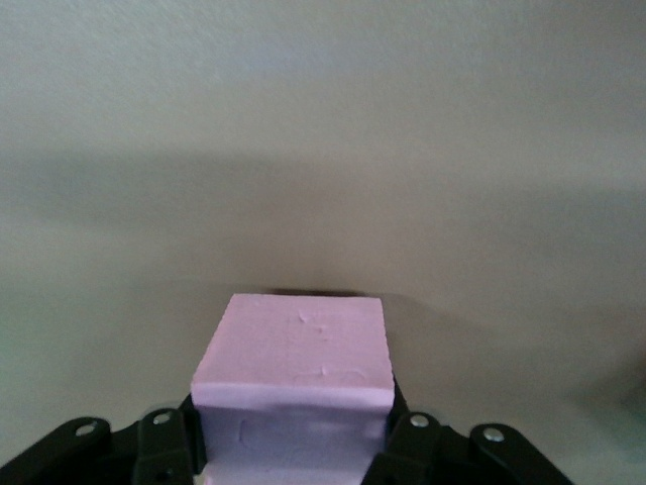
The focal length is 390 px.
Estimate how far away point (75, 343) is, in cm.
20.7
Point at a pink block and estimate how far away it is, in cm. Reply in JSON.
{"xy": [293, 388], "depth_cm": 11.6}
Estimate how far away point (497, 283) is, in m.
0.176
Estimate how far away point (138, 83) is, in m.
0.157
